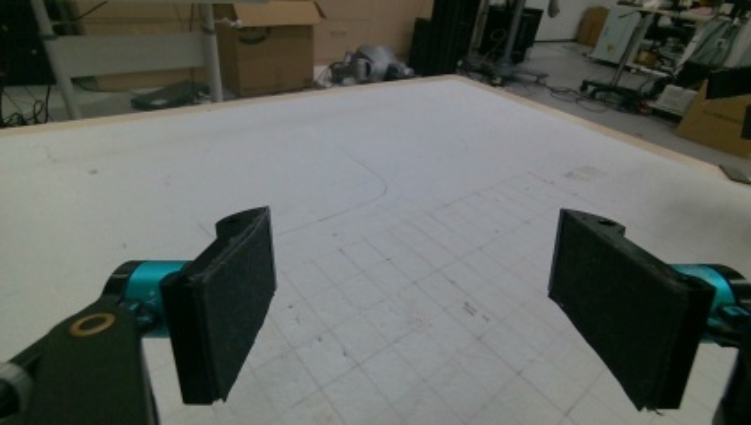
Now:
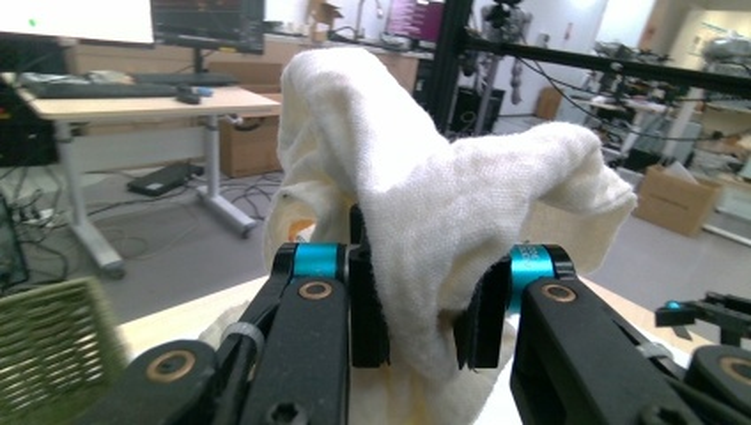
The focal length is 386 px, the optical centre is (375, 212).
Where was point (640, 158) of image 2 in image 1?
[695, 71]
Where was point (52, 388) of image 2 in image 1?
out of view
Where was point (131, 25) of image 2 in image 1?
out of view
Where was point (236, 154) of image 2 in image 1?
[243, 71]
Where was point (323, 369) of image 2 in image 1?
on the gripper
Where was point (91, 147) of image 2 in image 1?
[81, 49]
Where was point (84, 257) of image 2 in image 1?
hidden
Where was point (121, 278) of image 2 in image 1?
hidden
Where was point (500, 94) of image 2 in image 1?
[536, 13]
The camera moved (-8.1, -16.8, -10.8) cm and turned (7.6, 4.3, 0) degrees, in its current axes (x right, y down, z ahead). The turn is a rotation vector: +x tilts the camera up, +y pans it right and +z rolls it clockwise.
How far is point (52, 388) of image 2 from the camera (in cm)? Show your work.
Same point in image 1: out of view, so can't triangulate
Depth ≈ 32.6 cm
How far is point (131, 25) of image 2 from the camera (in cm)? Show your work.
Same point in image 1: out of view, so can't triangulate
Depth ≈ 129.7 cm
